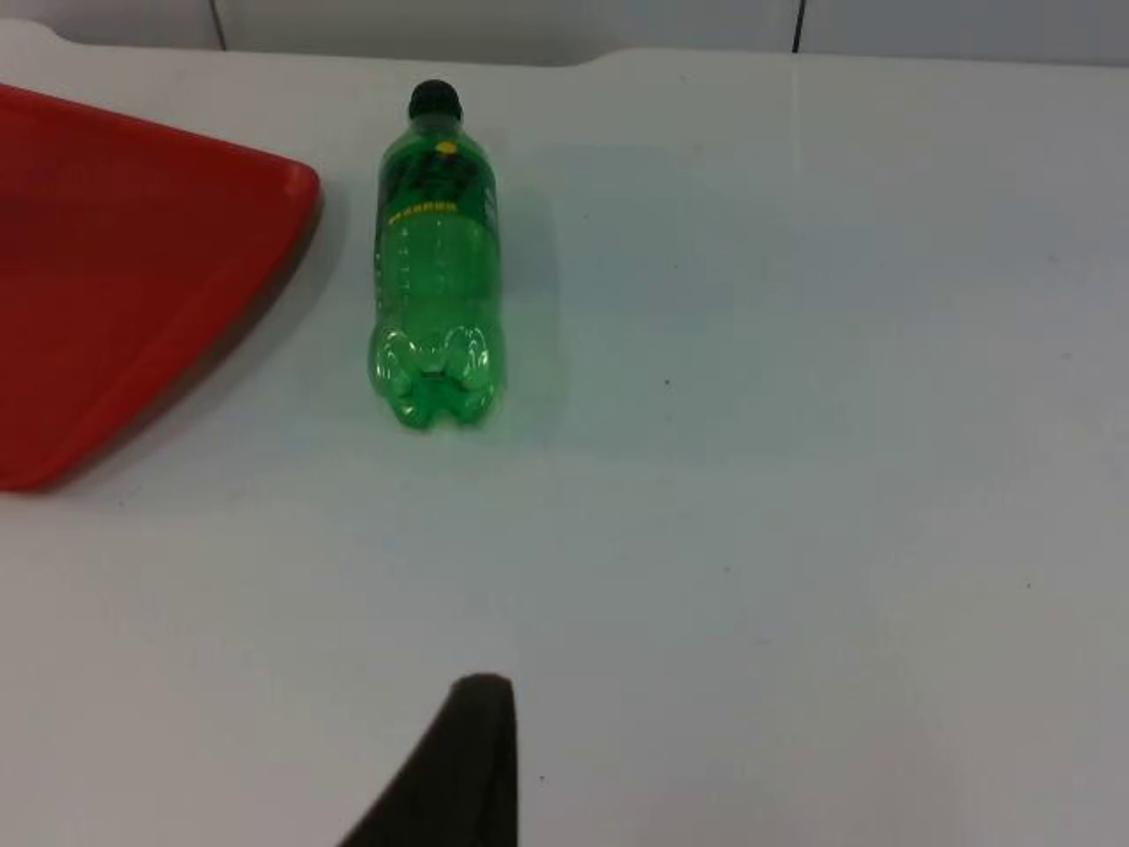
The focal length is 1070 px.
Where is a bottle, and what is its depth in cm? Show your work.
Pixel: (436, 336)
Edge pixels: (374, 254), (498, 254)
Apparent span = 498 - 374 = 124 px
True span ~ 6.0 cm
Distance from the camera = focal length * true span / apparent span = 1070 * 6.0 / 124 = 51.8 cm
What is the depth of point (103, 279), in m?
0.579
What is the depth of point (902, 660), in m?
0.432
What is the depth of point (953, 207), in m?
0.621
